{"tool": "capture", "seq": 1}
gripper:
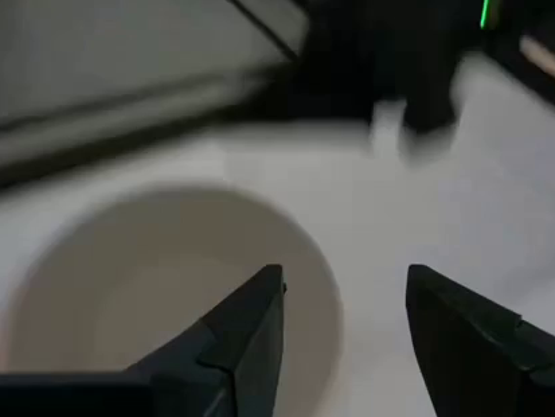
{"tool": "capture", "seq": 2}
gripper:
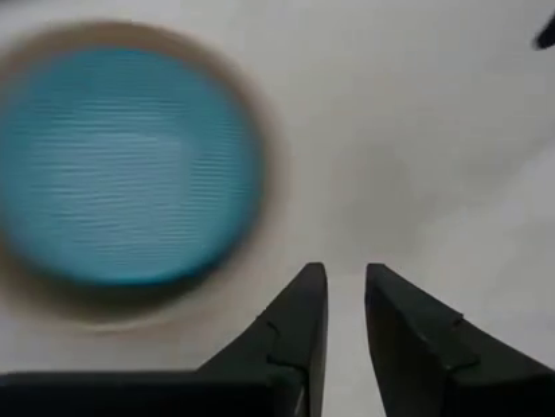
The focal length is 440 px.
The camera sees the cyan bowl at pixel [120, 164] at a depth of 25.0 centimetres.
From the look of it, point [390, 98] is 36.1 centimetres from the camera.
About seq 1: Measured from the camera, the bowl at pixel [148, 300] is 27.4 centimetres away.
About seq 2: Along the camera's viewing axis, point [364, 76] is 36.5 centimetres out.
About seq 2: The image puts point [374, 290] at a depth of 9.2 centimetres.
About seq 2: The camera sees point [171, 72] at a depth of 26.8 centimetres.
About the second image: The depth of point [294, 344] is 6.6 centimetres.
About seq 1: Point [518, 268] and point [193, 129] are 34.4 centimetres apart.
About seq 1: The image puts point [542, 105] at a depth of 64.3 centimetres.
